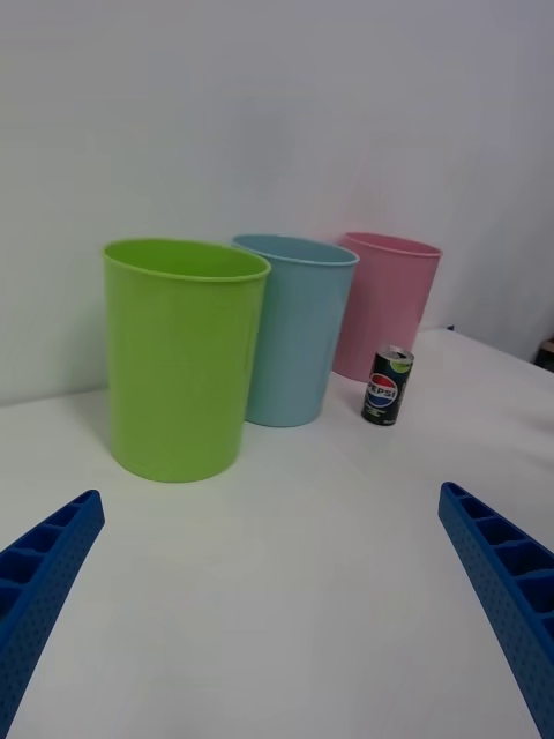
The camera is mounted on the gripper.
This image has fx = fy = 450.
From where this photo was taken, how far away is the light blue bin located at (306,296)?
Answer: approximately 49.6 cm
How wide should I open the fingers to get around the can located at (389,375)?
Answer: approximately 4.8 cm
The can located at (389,375): how long?
Answer: approximately 10.9 cm
How much distance separates the camera from the can located at (389,375)?
Answer: approximately 57.7 cm
